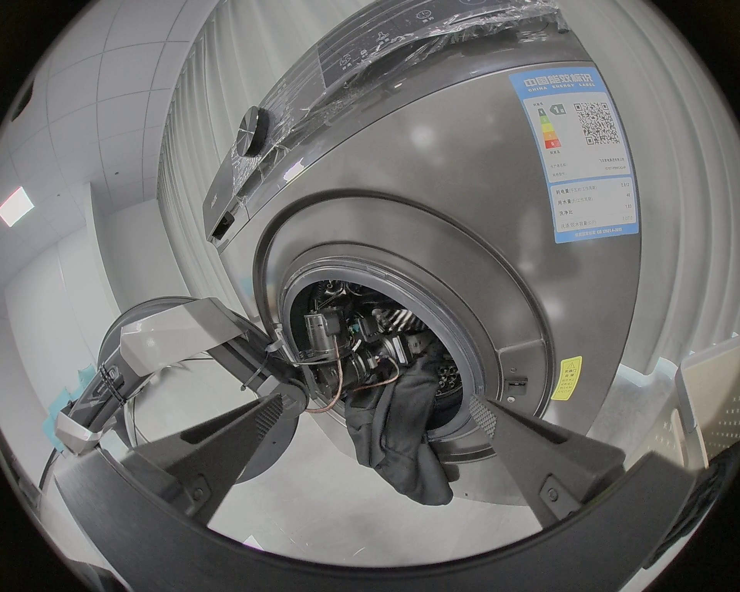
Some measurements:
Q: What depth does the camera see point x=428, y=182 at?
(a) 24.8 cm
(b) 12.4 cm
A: b
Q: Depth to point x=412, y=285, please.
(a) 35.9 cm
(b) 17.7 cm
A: b
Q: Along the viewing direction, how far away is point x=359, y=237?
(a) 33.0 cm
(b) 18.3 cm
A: b
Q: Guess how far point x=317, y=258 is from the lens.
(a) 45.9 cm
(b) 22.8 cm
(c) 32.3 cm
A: b
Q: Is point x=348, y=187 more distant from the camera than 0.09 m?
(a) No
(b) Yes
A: b
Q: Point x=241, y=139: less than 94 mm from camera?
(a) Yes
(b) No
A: b
